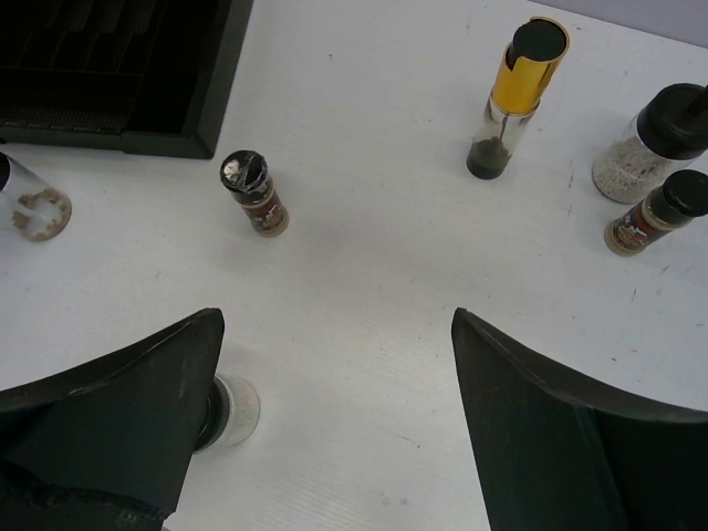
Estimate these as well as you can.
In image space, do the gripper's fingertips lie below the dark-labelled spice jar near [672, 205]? Yes.
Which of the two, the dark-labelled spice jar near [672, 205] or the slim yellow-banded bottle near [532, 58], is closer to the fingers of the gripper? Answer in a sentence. It would be the slim yellow-banded bottle.
